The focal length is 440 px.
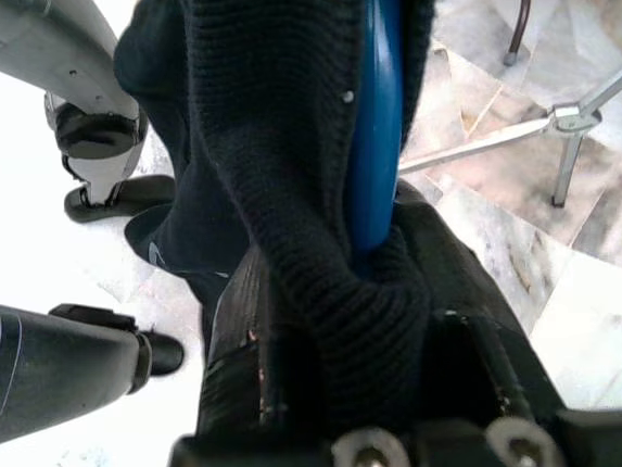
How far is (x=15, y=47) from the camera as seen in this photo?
0.307 metres

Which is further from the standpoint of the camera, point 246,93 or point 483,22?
point 483,22

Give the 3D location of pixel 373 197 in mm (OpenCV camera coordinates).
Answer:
(9, -5, 62)

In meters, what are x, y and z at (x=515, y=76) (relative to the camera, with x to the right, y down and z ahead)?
(0.506, -0.389, 1.070)

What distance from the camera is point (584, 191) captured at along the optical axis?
1.032m

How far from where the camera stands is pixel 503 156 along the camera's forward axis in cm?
100.7

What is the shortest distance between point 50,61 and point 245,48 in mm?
349

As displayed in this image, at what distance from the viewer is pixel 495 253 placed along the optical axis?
946 millimetres

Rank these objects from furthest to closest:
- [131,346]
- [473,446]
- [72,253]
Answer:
[72,253], [131,346], [473,446]

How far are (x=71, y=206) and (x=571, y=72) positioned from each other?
3.941 feet

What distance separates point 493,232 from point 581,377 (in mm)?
347

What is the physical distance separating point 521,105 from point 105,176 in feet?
3.094

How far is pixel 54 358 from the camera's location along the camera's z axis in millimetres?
287

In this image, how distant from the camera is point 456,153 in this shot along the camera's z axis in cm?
81.8

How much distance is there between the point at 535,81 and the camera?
1079 mm

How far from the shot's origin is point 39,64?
0.332 meters

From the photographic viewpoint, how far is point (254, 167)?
0.208 feet

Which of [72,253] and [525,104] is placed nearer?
[72,253]

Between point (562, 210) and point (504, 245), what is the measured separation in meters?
0.188

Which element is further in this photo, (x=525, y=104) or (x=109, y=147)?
(x=525, y=104)

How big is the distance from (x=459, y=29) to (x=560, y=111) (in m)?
0.487

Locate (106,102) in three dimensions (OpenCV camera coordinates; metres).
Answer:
(-0.194, -0.125, 0.414)

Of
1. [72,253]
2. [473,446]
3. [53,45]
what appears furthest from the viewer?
[72,253]
